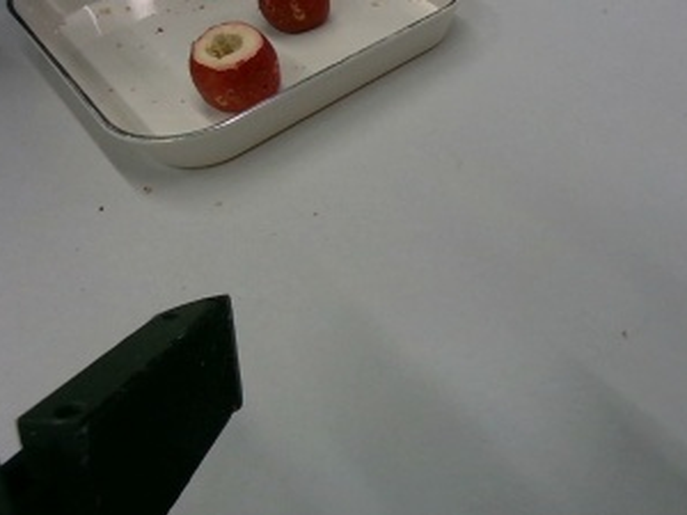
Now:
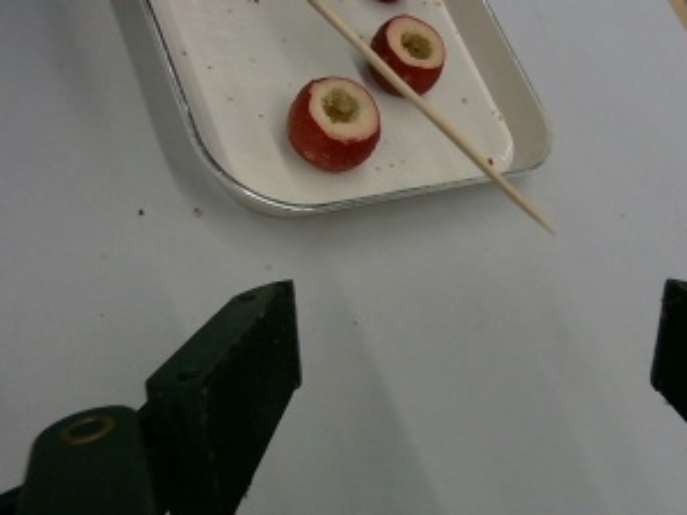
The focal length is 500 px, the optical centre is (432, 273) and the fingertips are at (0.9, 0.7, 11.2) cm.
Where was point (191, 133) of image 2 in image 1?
[95, 114]
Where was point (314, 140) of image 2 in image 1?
[212, 82]
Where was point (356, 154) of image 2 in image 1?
[257, 76]
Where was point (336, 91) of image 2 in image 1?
[217, 37]
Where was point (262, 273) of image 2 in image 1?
[222, 230]
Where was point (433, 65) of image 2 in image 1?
out of view
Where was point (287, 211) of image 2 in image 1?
[204, 142]
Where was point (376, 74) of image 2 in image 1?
[269, 20]
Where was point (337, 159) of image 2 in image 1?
[241, 87]
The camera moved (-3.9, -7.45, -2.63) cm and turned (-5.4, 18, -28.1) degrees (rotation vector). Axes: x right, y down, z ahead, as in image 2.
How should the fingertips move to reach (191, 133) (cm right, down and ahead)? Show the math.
In image 1: (95, 114)
Lens distortion: small
Corrected for the turn = (95, 114) rotated by (5.4, -18, 28.1) degrees = (-38, -238)
Disparity in y = -238 − 133 = -371 px
Pixels from centre = -238 − 273 = -511 px
Depth = (focal length × move down − pixels from centre × move ahead) ÷ disparity = (500 × (-7.45) − (-511) × (-2.63)) ÷ (-371) = (-3725 − 1343.93) ÷ (-371) = -5068.93 ÷ (-371) = 13.7 cm
Right of the camera = (x − centre x) × depth ÷ focal length = (191 − 432) × 13.7 ÷ 500 = -6.6 cm
Down from the camera = (y − centre y) × depth ÷ focal length = (133 − 273) × 13.7 ÷ 500 = -3.8 cm
From the fingertips = (right, down, depth) − fingertips = (-6.6, -3.8, 13.7) − (0.9, 0.7, 11.2) = (-7.5, -4.5, 2.5) cm
If I closed now, would that point be between the fingertips? no
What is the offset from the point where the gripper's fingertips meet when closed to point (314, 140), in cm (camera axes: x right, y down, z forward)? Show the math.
In image 1: (212, 82)
Lens distortion: small
Corrected for the turn = (212, 82) rotated by (5.4, -18, 28.1) degrees = (146, -161)
Disparity in y = -161 − 140 = -301 px
Pixels from centre = -161 − 273 = -434 px
Depth = (focal length × move down − pixels from centre × move ahead) ÷ disparity = (500 × (-7.45) − (-434) × (-2.63)) ÷ (-301) = (-3725 − 1141.42) ÷ (-301) = -4866.42 ÷ (-301) = 16.2 cm
Right of the camera = (x − centre x) × depth ÷ focal length = (314 − 432) × 16.2 ÷ 500 = -3.8 cm
Down from the camera = (y − centre y) × depth ÷ focal length = (140 − 273) × 16.2 ÷ 500 = -4.3 cm
From the fingertips = (right, down, depth) − fingertips = (-3.8, -4.3, 16.2) − (0.9, 0.7, 11.2) = (-4.7, -5.0, 5.0) cm
If I closed now, would that point be between the fingertips? no
